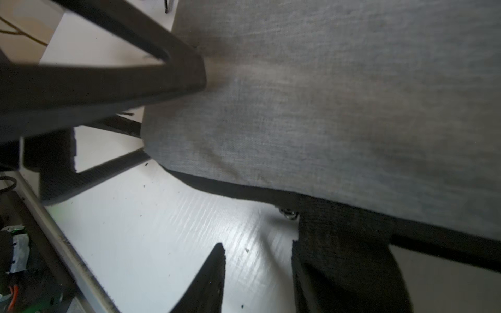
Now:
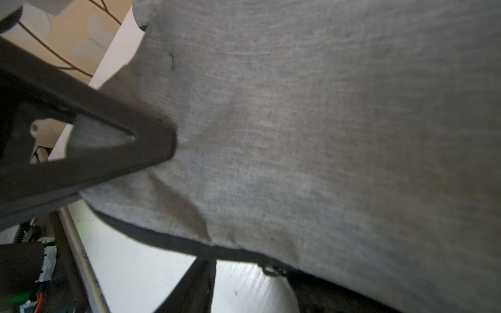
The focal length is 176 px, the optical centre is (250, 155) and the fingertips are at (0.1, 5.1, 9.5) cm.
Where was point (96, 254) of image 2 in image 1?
[80, 237]
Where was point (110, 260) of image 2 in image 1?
[98, 241]
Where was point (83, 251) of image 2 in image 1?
[62, 237]
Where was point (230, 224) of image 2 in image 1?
[258, 167]
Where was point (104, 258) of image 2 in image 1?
[90, 240]
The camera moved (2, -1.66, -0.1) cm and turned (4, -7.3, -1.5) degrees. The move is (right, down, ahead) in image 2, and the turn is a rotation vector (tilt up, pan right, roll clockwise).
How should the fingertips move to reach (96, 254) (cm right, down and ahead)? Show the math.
Same point in image 1: (80, 237)
Lens distortion: small
With the camera's turn undone = (80, 237) rotated by (-4, 7.3, 1.5) degrees = (112, 239)
Disparity in x = 112 - 96 = 16 px
Pixels from centre = 112 - 250 = -138 px
Depth = (focal length * move right - pixels from centre * move ahead) / disparity = (176 * 2 - (-138) * (-0.1)) / 16 = (352 - 13.8) / 16 = 338.2 / 16 = 21.1 cm
Right of the camera ~ -18.6 cm
Down from the camera ~ 11.2 cm
Offset = (right, down, depth) - fingertips = (-18.6, 11.2, 21.1) - (0.1, 5.1, 9.5) = (-18.7, 6.1, 11.6) cm
If I closed now, would that point be between the fingertips? no
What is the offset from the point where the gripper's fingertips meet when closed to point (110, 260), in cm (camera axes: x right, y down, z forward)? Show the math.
Same point in image 1: (98, 241)
Lens distortion: small
With the camera's turn undone = (98, 241) rotated by (-4, 7.3, 1.5) degrees = (127, 244)
Disparity in x = 127 - 110 = 17 px
Pixels from centre = 127 - 250 = -123 px
Depth = (focal length * move right - pixels from centre * move ahead) / disparity = (176 * 2 - (-123) * (-0.1)) / 17 = (352 - 12.3) / 17 = 339.7 / 17 = 20.0 cm
Right of the camera ~ -16.0 cm
Down from the camera ~ 11.2 cm
Offset = (right, down, depth) - fingertips = (-16.0, 11.2, 20.0) - (0.1, 5.1, 9.5) = (-16.1, 6.1, 10.5) cm
If I closed now, would that point be between the fingertips? no
